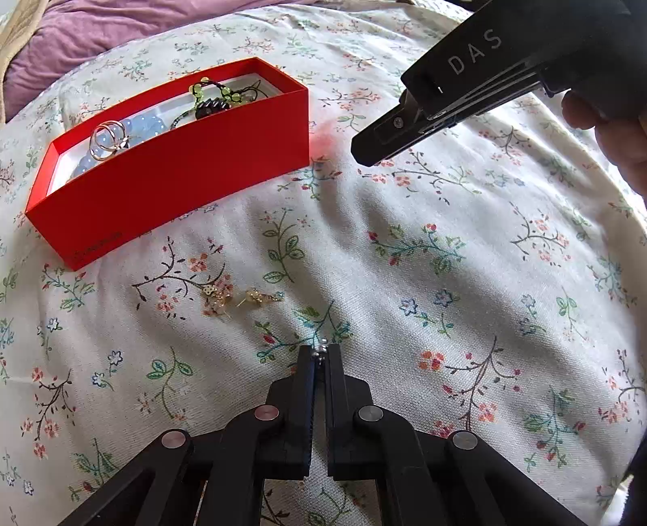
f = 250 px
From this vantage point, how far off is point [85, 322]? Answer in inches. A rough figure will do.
5 inches
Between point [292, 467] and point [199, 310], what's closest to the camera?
point [292, 467]
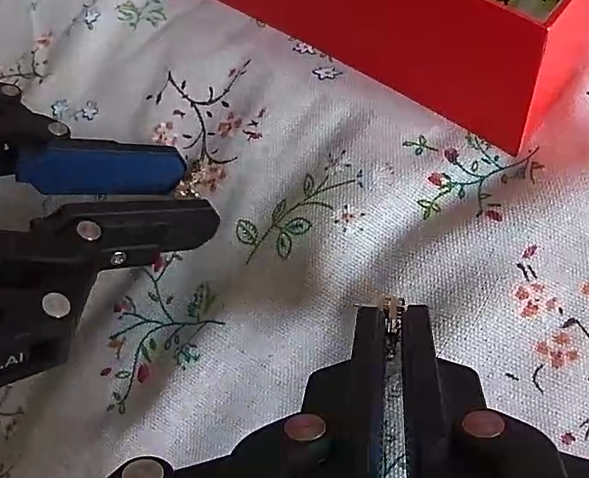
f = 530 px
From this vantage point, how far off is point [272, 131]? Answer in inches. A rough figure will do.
7 inches
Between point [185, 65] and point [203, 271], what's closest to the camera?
point [203, 271]
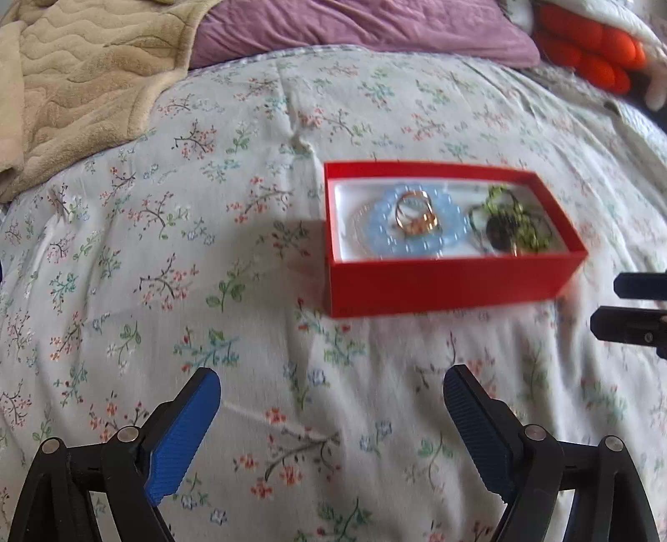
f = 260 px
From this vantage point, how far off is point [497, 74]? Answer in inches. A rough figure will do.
15 inches
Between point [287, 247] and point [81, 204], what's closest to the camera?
point [287, 247]
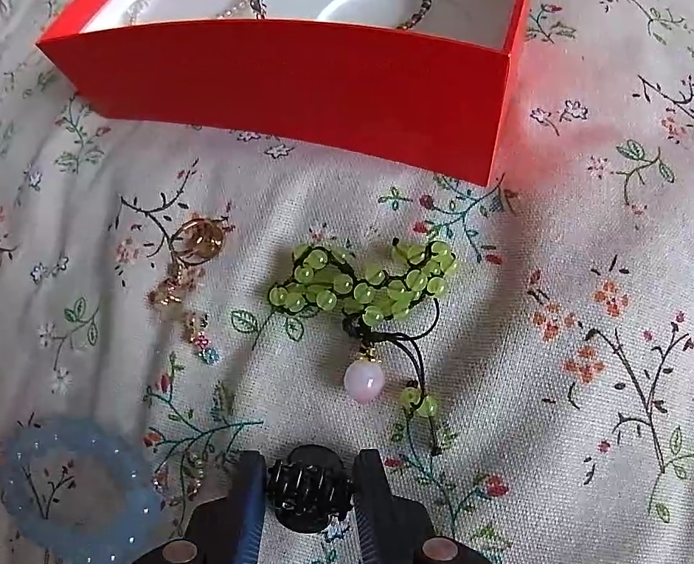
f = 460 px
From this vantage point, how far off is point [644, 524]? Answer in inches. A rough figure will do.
4 inches
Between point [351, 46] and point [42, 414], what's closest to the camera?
point [351, 46]
